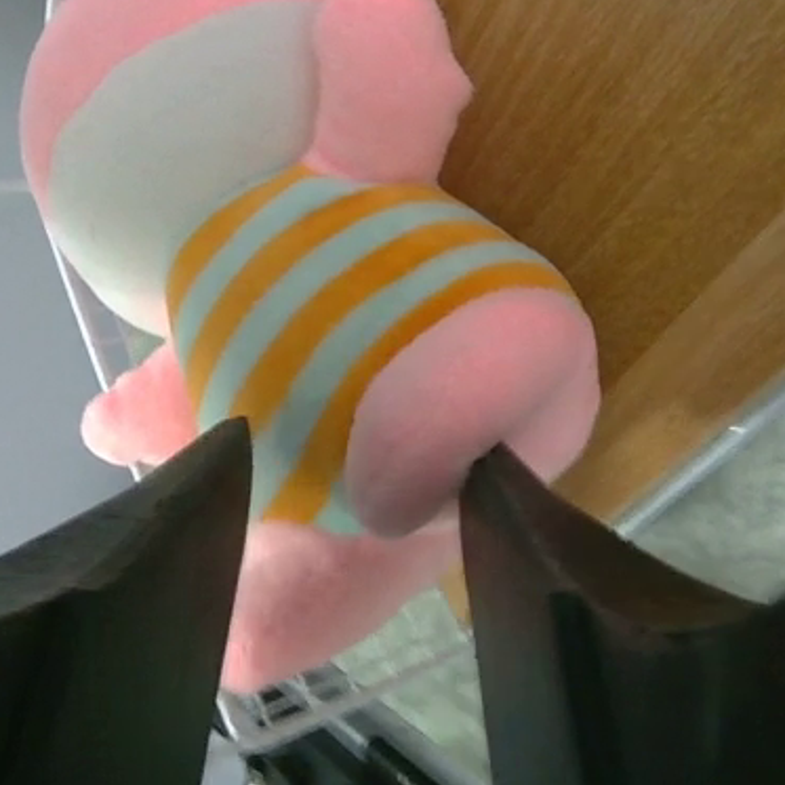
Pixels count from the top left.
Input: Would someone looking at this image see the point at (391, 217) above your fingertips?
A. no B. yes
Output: B
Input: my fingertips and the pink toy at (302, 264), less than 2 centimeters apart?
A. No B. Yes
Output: A
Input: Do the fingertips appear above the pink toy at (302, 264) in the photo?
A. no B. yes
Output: A
